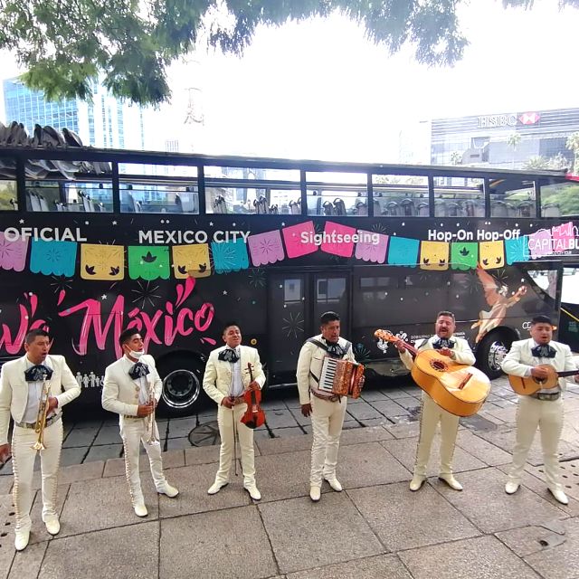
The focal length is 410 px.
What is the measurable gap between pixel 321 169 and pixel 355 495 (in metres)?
4.84

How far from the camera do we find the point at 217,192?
6.28 meters

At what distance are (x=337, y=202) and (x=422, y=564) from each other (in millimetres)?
5176

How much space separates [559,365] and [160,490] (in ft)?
13.5

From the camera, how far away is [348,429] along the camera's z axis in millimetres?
5781

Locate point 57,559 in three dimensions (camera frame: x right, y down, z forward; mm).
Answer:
(-1830, 2130, 3203)

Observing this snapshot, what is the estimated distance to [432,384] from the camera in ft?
13.1

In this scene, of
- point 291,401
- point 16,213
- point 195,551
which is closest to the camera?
point 195,551

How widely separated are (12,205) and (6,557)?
4206mm

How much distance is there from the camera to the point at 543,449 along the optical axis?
13.3 ft

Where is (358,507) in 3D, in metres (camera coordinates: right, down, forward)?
(0.66, 2.08, 3.87)

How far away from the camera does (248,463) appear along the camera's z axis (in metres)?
4.11

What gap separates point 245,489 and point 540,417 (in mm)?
3024

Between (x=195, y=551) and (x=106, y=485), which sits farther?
(x=106, y=485)

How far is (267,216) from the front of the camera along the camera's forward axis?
6.50m

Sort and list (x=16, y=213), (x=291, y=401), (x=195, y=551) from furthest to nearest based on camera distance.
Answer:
(x=291, y=401), (x=16, y=213), (x=195, y=551)

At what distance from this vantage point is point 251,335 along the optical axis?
6.59 meters

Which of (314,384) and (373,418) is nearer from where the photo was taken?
(314,384)

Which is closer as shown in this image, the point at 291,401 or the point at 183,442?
the point at 183,442

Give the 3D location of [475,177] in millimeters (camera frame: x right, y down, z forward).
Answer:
(3406, -2047, 7441)

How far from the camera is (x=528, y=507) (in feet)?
12.6

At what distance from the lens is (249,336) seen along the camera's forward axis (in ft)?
21.6

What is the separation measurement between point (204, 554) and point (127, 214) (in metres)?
4.44
